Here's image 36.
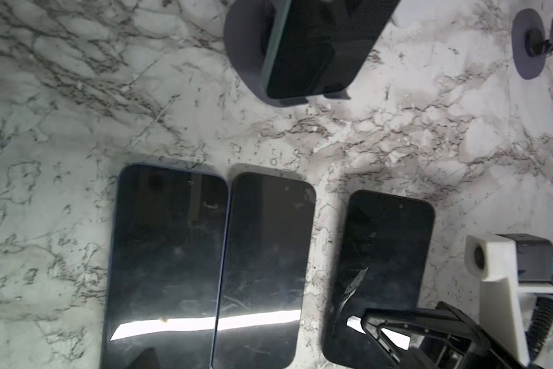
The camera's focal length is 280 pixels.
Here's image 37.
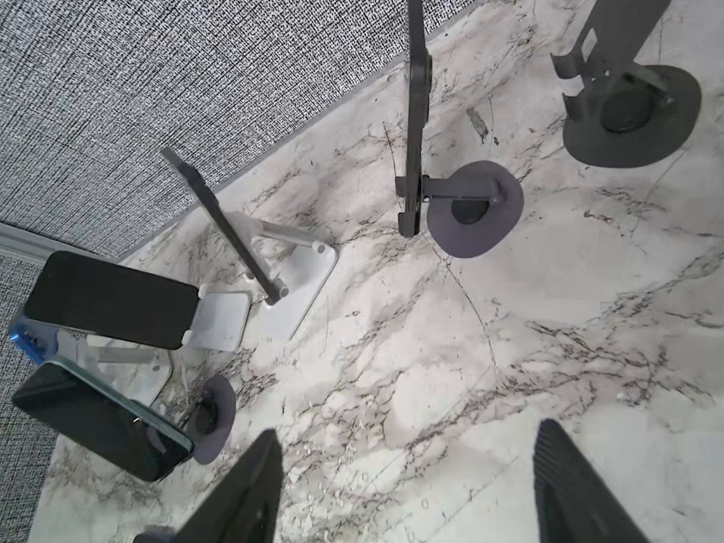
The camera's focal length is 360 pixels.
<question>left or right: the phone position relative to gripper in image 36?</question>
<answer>right</answer>
